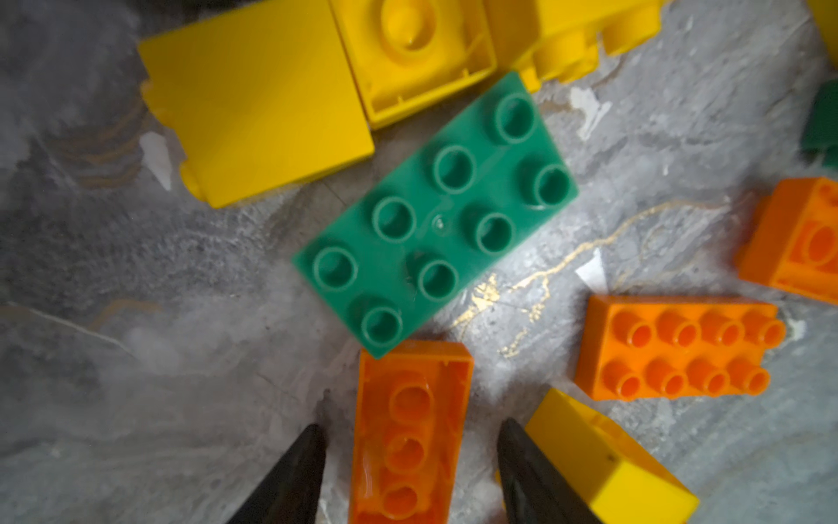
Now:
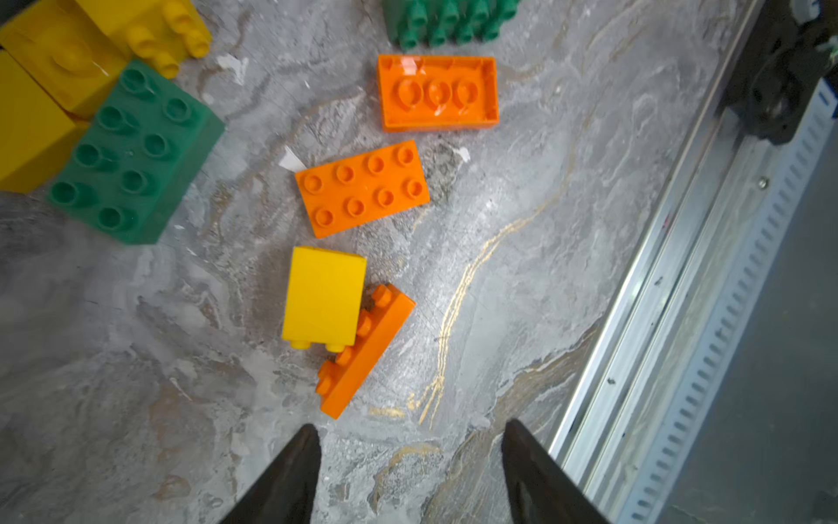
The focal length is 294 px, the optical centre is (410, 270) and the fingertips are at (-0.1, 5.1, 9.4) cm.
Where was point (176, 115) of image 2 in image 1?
[546, 198]
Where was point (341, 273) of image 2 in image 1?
[659, 508]
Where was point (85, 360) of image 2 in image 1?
[229, 448]
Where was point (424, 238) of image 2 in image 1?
[694, 420]
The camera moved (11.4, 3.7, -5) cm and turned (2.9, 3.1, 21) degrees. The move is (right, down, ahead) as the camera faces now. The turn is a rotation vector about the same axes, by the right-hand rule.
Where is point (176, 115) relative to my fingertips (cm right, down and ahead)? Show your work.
In image 1: (546, 198)
Lens distortion: small
With the camera's turn undone = (546, 198) rotated by (-2.9, -3.1, -21) degrees = (495, 175)
Parallax in x = 495 − 176 = 319 px
Pixels from centre = 495 − 410 = 85 px
Depth = (focal length × move right − pixels from centre × move ahead) ÷ parallax = (294 × 11.4 − 85 × (-5)) ÷ 319 = (3351.6 − (-425)) ÷ 319 = 3776.6 ÷ 319 = 11.8 cm
Right of the camera ≈ -9.4 cm
Down from the camera ≈ -5.8 cm
From the fingertips = (right, down, depth) − fingertips = (-9.4, -5.8, 11.8) − (-0.1, 5.1, 9.4) = (-9.3, -10.9, 2.4) cm
Between the fingers? no
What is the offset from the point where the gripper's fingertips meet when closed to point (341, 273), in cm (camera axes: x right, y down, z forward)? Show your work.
In image 1: (659, 508)
Lens distortion: small
With the camera's turn undone = (659, 508) rotated by (-2.9, -3.1, -21) degrees = (709, 418)
Parallax in x = 709 − 341 = 368 px
Pixels from centre = 709 − 410 = 299 px
Depth = (focal length × move right − pixels from centre × move ahead) ÷ parallax = (294 × 11.4 − 299 × (-5)) ÷ 368 = (3351.6 − (-1495)) ÷ 368 = 4846.6 ÷ 368 = 13.2 cm
Right of the camera = (x − centre x) × depth ÷ focal length = (341 − 410) × 13.2 ÷ 294 = -3.1 cm
Down from the camera = (y − centre y) × depth ÷ focal length = (273 − 270) × 13.2 ÷ 294 = 0.1 cm
From the fingertips = (right, down, depth) − fingertips = (-3.1, 0.1, 13.2) − (-0.1, 5.1, 9.4) = (-3.0, -5.0, 3.8) cm
Between the fingers? no
